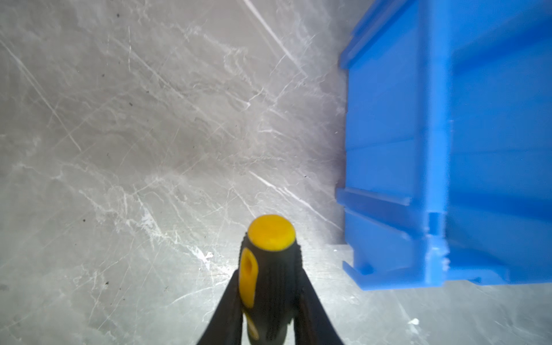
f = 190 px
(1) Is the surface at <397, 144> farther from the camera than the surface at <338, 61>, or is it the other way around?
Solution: The surface at <338, 61>.
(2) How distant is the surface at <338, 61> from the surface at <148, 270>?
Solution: 28.8 cm.
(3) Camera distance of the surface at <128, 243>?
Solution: 19.3 cm.
